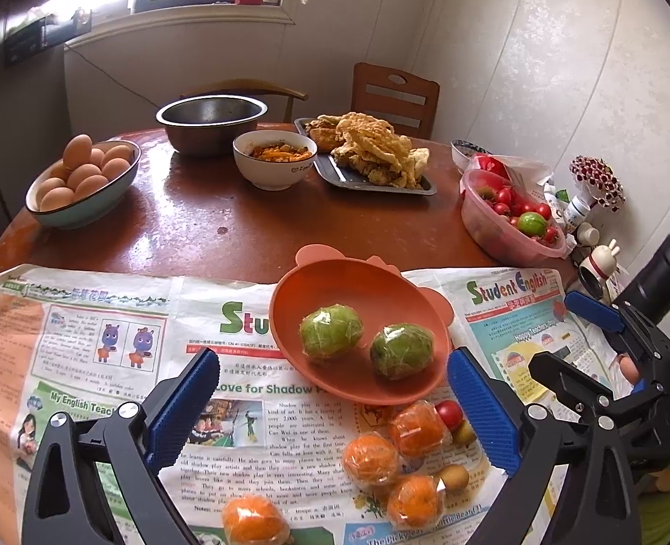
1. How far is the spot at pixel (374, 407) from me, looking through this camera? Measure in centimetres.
21
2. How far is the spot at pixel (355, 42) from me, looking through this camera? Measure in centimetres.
95
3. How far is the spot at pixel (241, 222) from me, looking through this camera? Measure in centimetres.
32
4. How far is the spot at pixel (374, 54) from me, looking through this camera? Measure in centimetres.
102
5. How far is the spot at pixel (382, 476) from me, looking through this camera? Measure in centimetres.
14
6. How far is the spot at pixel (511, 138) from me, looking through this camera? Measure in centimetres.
81
